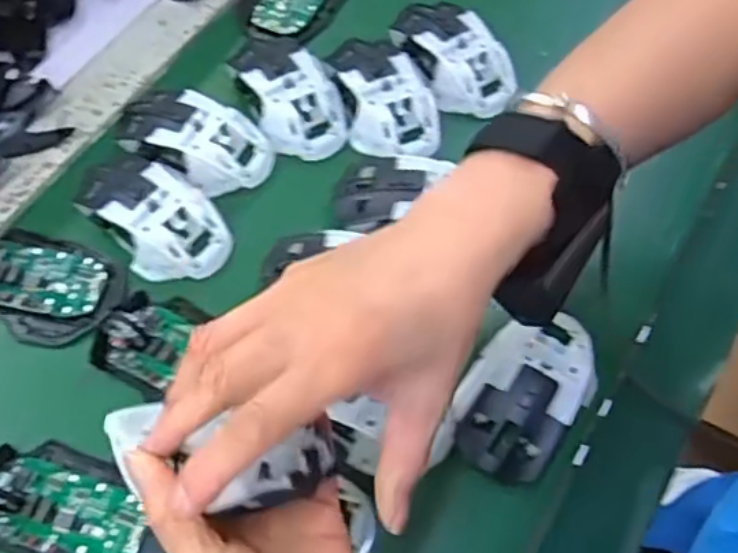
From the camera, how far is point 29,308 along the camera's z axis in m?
0.485

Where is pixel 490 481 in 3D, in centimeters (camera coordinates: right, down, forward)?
(7.1, 12.0, 45.0)

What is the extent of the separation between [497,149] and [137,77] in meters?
0.364

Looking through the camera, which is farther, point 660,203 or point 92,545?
point 660,203

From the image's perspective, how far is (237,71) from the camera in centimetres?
57.0

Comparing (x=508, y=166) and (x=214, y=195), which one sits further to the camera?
(x=214, y=195)

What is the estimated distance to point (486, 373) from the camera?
1.522 feet

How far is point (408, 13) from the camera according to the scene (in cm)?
59.7

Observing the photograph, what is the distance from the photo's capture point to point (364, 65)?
1.819 ft

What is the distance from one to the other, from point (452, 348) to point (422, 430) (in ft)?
0.110

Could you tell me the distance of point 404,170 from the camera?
51.2cm

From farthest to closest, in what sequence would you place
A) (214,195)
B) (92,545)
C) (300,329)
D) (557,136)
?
(214,195) → (92,545) → (557,136) → (300,329)

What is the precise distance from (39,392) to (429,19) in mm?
383

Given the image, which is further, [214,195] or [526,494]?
[214,195]

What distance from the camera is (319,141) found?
54.9cm

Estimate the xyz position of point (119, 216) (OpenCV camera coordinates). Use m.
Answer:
(-0.162, -0.039, 0.488)

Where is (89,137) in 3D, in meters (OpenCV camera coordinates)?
(-0.208, -0.104, 0.560)

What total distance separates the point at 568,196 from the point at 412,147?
0.766 feet

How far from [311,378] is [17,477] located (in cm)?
25.6

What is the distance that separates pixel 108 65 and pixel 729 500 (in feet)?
1.693

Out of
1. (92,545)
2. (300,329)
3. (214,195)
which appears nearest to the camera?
(300,329)

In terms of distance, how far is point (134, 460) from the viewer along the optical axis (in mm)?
302

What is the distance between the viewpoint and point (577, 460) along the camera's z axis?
46.4 cm
